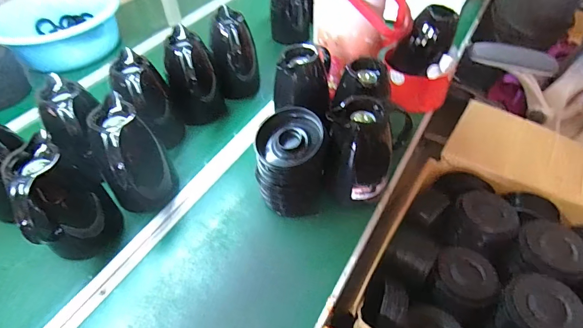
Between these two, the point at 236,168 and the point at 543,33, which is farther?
the point at 543,33

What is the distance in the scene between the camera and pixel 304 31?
1.12 meters

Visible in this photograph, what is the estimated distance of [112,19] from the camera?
1116 millimetres

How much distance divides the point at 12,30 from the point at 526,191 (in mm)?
1480

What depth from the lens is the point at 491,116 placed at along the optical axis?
2.871 feet

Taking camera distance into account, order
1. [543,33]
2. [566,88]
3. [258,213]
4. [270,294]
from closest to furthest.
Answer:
[270,294] < [258,213] < [566,88] < [543,33]

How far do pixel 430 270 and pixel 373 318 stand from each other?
163 millimetres

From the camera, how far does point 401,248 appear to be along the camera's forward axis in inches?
26.69

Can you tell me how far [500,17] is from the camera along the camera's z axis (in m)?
1.30

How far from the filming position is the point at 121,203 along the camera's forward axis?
681 millimetres

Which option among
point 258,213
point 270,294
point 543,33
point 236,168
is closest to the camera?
point 270,294

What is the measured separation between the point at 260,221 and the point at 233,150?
20.1cm

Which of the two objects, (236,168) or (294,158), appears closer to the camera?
(294,158)

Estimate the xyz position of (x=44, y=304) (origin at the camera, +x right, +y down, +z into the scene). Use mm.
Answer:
(-407, 232, 578)

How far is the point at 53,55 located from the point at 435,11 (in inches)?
40.66

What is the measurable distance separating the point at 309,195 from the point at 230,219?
0.16 meters

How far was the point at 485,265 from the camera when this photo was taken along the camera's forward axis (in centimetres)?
66.9

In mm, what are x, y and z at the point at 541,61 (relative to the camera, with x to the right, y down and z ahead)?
(775, -317, 1083)

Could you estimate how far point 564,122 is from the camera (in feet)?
4.42

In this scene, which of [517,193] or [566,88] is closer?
[517,193]

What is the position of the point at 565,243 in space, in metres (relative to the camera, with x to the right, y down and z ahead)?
(0.531, 0.153, 0.678)

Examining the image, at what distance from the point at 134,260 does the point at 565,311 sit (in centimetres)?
75.0

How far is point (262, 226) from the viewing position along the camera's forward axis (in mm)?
677
